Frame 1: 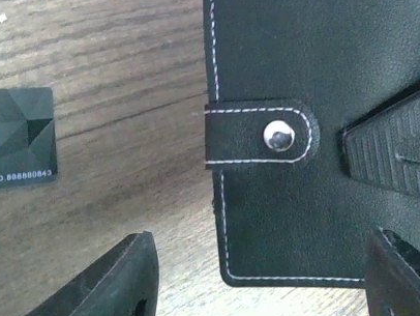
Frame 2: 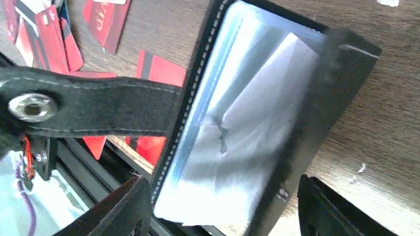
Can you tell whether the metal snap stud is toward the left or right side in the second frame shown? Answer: Left.
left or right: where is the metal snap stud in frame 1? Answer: Right.
